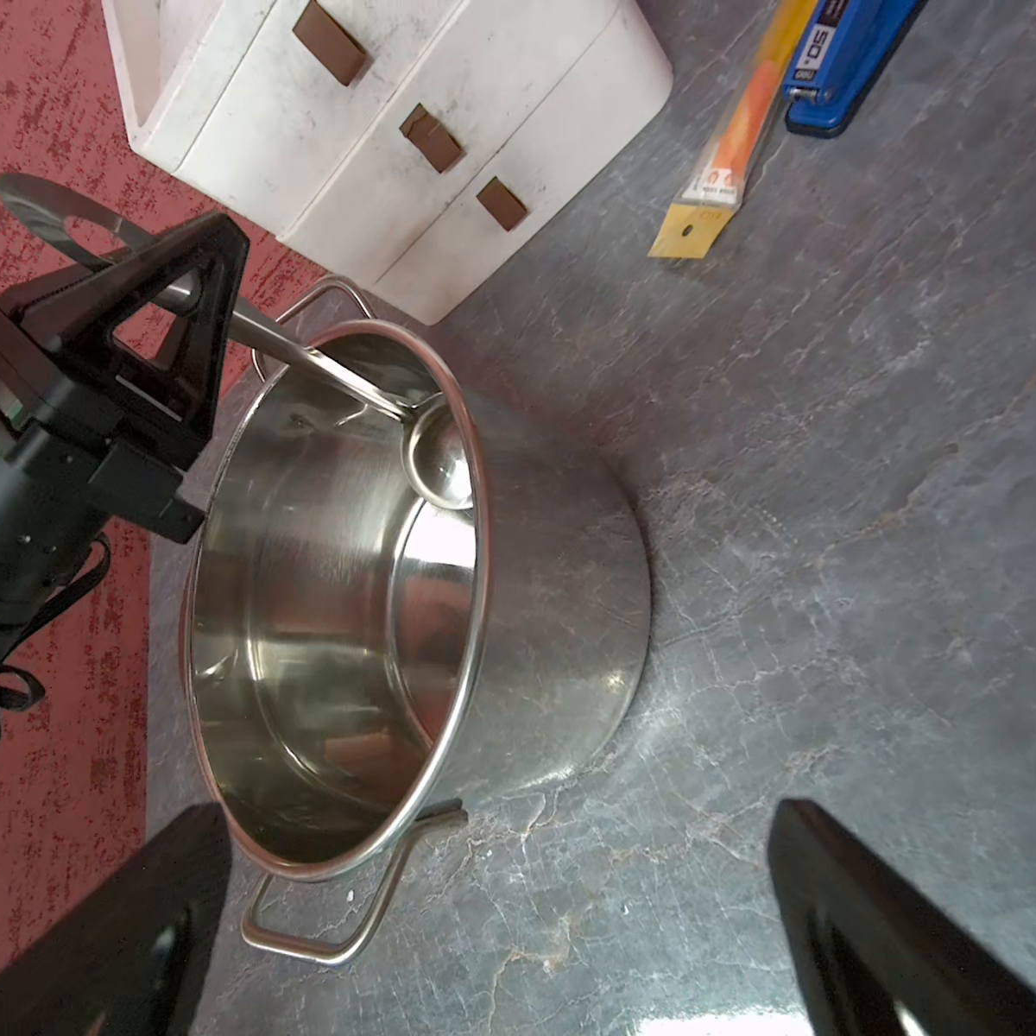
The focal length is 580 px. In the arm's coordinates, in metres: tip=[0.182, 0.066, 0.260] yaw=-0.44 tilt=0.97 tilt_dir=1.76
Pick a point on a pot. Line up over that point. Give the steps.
Pot: at (561, 584)
Where the gripper would land: (835, 735)
Error right in the picture ≈ -0.081 m
Error up in the picture ≈ 0.064 m
Picture right, in the arm's axes = (cos(yaw), sin(yaw)) = (cos(-0.44), sin(-0.44)) = (0.905, -0.426)
Picture up, in the arm's axes = (-sin(yaw), cos(yaw)) = (0.426, 0.905)
Move = error right * picture right + error up * picture up = -0.081 * (0.905, -0.426) + 0.064 * (0.426, 0.905) = (-0.046, 0.092) m
New position = tip + move = (0.182, 0.066) + (-0.046, 0.092) = (0.136, 0.158) m
Length of the move = sqrt((-0.046)^2 + 0.092^2) = 0.103 m
Lined up already (within 0.02 m)? 0.103 >= 0.02, so no
